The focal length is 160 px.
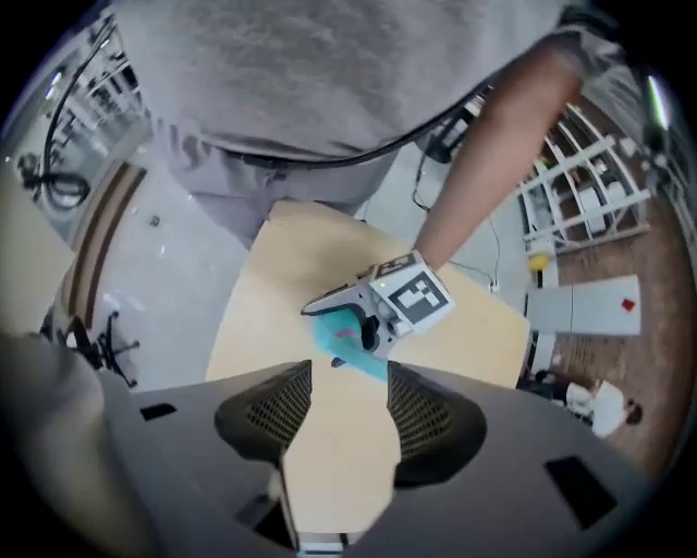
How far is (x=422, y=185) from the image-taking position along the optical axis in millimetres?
1495

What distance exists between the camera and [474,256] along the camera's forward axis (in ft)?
4.984

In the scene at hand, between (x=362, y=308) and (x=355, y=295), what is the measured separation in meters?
0.025

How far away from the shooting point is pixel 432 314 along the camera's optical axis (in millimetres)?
222

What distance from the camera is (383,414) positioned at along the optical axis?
34.8 cm

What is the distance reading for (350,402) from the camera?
34.0cm

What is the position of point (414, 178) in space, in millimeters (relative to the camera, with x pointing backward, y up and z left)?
(-1491, 1094, -682)

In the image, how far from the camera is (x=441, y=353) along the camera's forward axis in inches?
15.44

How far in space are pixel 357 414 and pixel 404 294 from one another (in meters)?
0.332

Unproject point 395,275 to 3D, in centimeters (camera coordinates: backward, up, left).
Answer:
(-21.7, 1.0, -6.3)

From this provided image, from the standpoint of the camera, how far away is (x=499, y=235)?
1.723m

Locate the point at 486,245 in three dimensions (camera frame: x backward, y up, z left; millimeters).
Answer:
(-1608, 439, -1635)

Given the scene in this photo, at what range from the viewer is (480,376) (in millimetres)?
415

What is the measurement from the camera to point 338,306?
270mm
